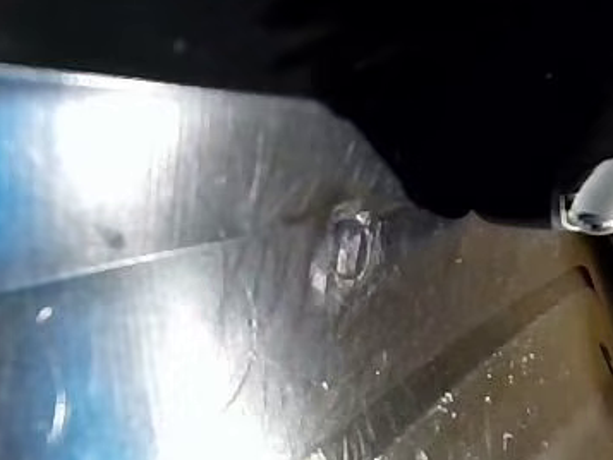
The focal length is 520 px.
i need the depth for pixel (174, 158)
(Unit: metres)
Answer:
About 0.094 m.
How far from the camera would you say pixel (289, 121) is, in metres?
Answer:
It's roughly 0.111 m from the lens.
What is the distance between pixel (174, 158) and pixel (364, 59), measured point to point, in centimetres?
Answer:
I get 4.0 cm.
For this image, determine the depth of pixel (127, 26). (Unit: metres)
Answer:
About 0.083 m.
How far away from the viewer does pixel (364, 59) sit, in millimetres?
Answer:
100 mm from the camera.
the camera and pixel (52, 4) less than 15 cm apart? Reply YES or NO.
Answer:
YES
